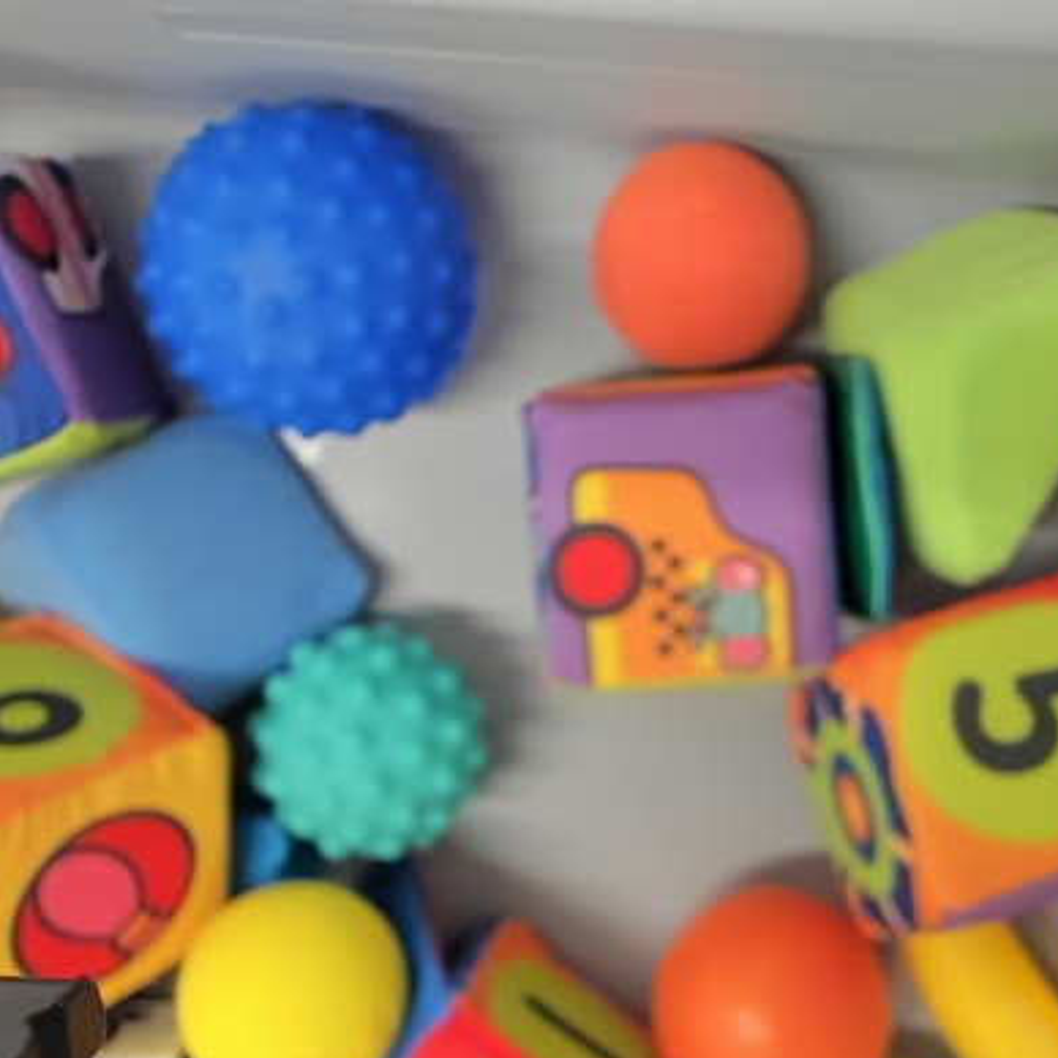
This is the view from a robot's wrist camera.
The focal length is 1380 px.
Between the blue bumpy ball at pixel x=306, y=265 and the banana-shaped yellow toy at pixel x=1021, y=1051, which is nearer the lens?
The blue bumpy ball
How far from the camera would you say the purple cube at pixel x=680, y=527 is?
34.6 cm
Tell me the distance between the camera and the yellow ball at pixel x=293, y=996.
36.9 cm
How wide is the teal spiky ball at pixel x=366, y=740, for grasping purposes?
6.6 cm
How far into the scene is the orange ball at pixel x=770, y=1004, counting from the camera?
39.2 cm
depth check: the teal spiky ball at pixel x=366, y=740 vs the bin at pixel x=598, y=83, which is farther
The teal spiky ball
